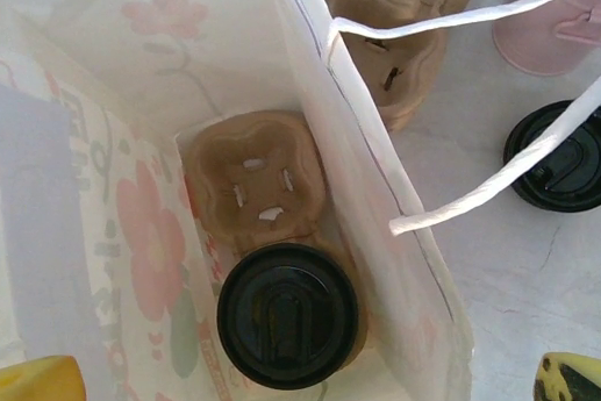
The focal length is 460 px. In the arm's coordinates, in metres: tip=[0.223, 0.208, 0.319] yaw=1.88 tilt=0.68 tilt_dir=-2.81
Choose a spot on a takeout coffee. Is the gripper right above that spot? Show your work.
Takeout coffee: at (287, 315)
Going straight down, the gripper lands at: (312, 332)
Gap right in the picture ~ -0.014 m
Gap up in the picture ~ 0.010 m
Picture right, in the arm's axes = (cos(yaw), sin(yaw)) = (cos(1.88), sin(1.88)) = (-0.304, 0.953)
Picture up, in the arm's axes = (-sin(yaw), cos(yaw)) = (-0.953, -0.304)
Move = gap right * picture right + gap up * picture up = -0.014 * (-0.304, 0.953) + 0.010 * (-0.953, -0.304) = (-0.005, -0.016) m
Target = tip + move = (0.223, 0.208) + (-0.005, -0.016) = (0.218, 0.192) m
Distance to move = sqrt((-0.005)**2 + (-0.016)**2) = 0.017 m
Lined up (within 0.02 m)? 0.017 < 0.02, so yes
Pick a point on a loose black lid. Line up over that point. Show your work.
Loose black lid: at (567, 157)
Going straight down, the gripper lands at: (312, 332)
Gap right in the picture ~ 0.215 m
Gap up in the picture ~ 0.134 m
Picture right, in the arm's axes = (cos(yaw), sin(yaw)) = (cos(1.88), sin(1.88)) = (-0.304, 0.953)
Picture up, in the arm's axes = (-sin(yaw), cos(yaw)) = (-0.953, -0.304)
Move = gap right * picture right + gap up * picture up = 0.215 * (-0.304, 0.953) + 0.134 * (-0.953, -0.304) = (-0.193, 0.164) m
Target = tip + move = (0.223, 0.208) + (-0.193, 0.164) = (0.030, 0.372) m
Distance to move = sqrt((-0.193)**2 + 0.164**2) = 0.253 m
Lined up to begin with (within 0.02 m)? 0.253 >= 0.02, so no
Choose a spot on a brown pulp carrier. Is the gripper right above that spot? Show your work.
Brown pulp carrier: at (254, 176)
Going straight down, the gripper lands at: (312, 332)
Gap right in the picture ~ -0.051 m
Gap up in the picture ~ 0.132 m
Picture right, in the arm's axes = (cos(yaw), sin(yaw)) = (cos(1.88), sin(1.88)) = (-0.304, 0.953)
Picture up, in the arm's axes = (-sin(yaw), cos(yaw)) = (-0.953, -0.304)
Move = gap right * picture right + gap up * picture up = -0.051 * (-0.304, 0.953) + 0.132 * (-0.953, -0.304) = (-0.110, -0.089) m
Target = tip + move = (0.223, 0.208) + (-0.110, -0.089) = (0.113, 0.119) m
Distance to move = sqrt((-0.110)**2 + (-0.089)**2) = 0.141 m
Lined up (within 0.02 m)? 0.141 >= 0.02, so no
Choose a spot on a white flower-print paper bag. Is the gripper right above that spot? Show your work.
White flower-print paper bag: at (50, 158)
Going straight down, the gripper lands at: (312, 332)
Gap right in the picture ~ -0.107 m
Gap up in the picture ~ 0.076 m
Picture right, in the arm's axes = (cos(yaw), sin(yaw)) = (cos(1.88), sin(1.88)) = (-0.304, 0.953)
Picture up, in the arm's axes = (-sin(yaw), cos(yaw)) = (-0.953, -0.304)
Move = gap right * picture right + gap up * picture up = -0.107 * (-0.304, 0.953) + 0.076 * (-0.953, -0.304) = (-0.040, -0.125) m
Target = tip + move = (0.223, 0.208) + (-0.040, -0.125) = (0.183, 0.083) m
Distance to move = sqrt((-0.040)**2 + (-0.125)**2) = 0.131 m
Lined up (within 0.02 m)? 0.131 >= 0.02, so no
